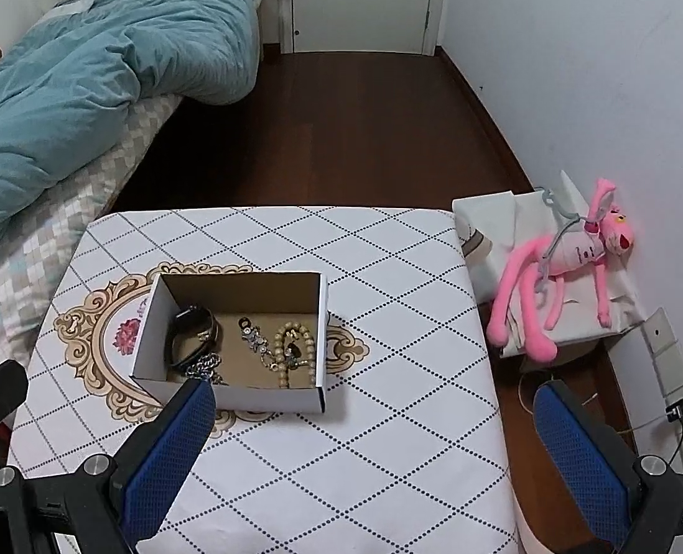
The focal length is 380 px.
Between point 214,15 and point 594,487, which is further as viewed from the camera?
point 214,15

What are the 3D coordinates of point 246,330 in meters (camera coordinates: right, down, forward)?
(-0.106, 0.059, 0.412)

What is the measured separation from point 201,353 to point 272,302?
0.095 m

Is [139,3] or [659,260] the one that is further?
[139,3]

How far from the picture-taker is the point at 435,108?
1.615 m

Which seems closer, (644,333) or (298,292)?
(298,292)

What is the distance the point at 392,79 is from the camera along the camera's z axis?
180.5 cm

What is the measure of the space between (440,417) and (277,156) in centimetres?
121.2

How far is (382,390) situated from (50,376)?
1.339 ft

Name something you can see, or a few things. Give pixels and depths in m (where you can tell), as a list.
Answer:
- teal duvet (35, 100)
- open cardboard box (322, 311): 0.349 m
- white diamond-pattern cloth (377, 472): 0.324 m
- metal link bracelet (255, 339)
- pink plush toy (570, 261): 0.733 m
- beige bead bracelet (293, 348)

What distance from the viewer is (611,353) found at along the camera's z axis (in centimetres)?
75.0

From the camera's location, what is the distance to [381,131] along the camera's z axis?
1477 millimetres

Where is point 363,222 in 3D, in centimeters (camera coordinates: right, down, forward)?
(3.0, -7.4, 51.9)

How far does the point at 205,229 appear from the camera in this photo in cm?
51.1

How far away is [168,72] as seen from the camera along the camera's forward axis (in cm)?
74.1

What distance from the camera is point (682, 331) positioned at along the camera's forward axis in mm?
516

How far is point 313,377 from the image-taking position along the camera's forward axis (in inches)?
14.77

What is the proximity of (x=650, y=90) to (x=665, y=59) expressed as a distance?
8.2 centimetres
